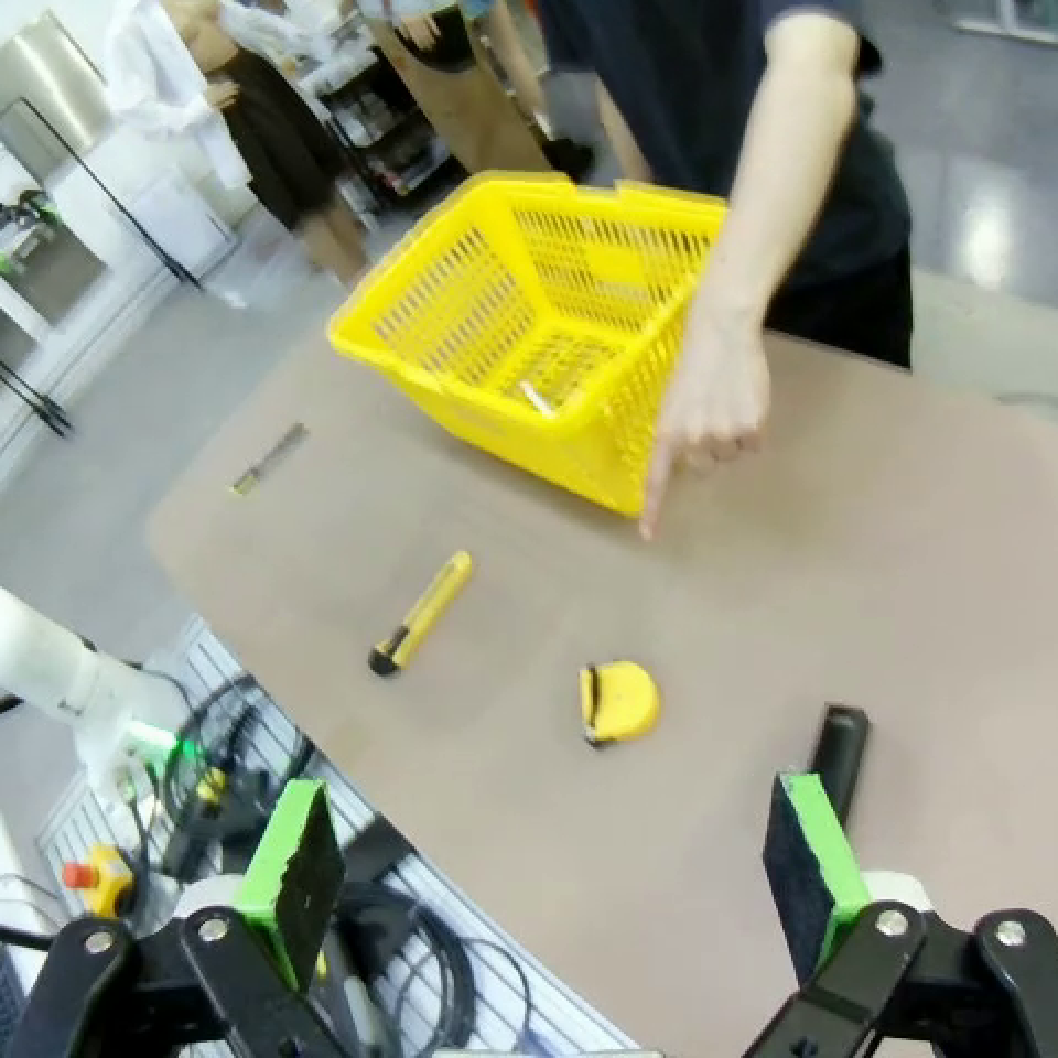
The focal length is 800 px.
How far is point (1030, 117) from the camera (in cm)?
207.0
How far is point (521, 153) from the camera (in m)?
2.125
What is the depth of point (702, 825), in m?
0.553
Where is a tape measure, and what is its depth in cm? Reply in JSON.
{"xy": [618, 702], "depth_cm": 60.7}
